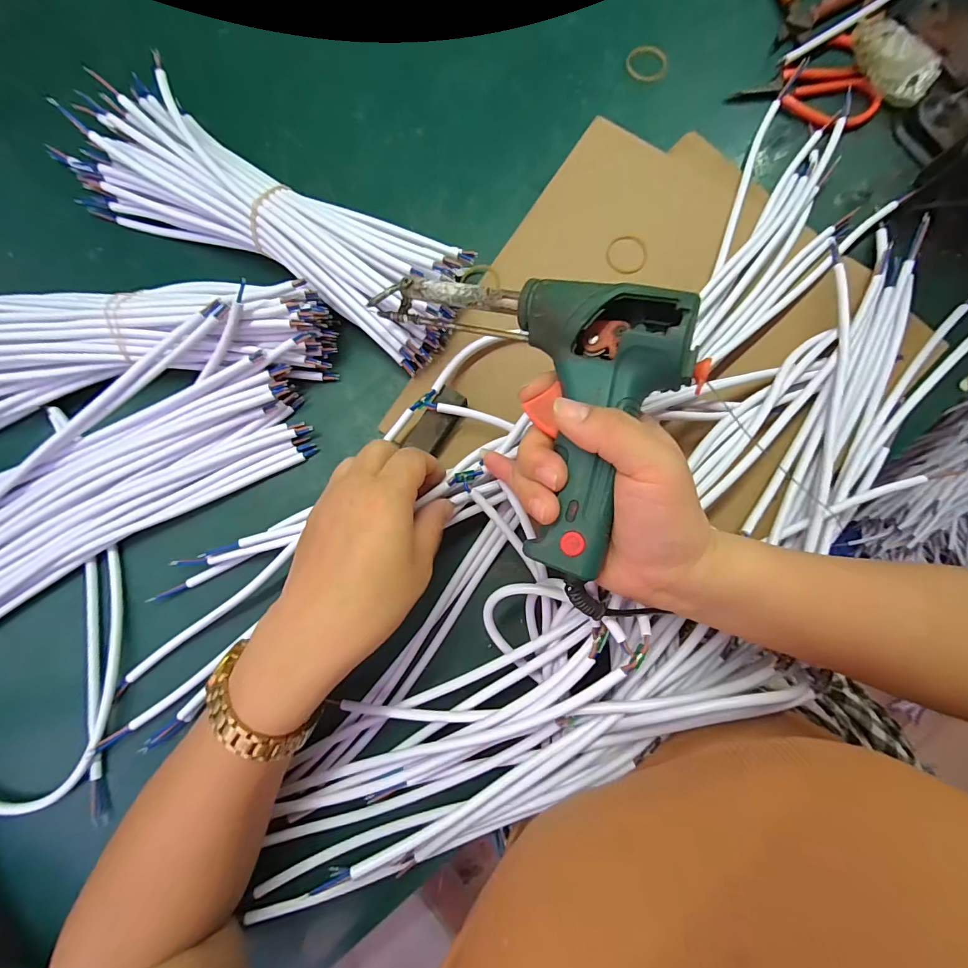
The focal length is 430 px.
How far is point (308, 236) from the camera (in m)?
0.286
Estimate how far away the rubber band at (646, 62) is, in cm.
36.2
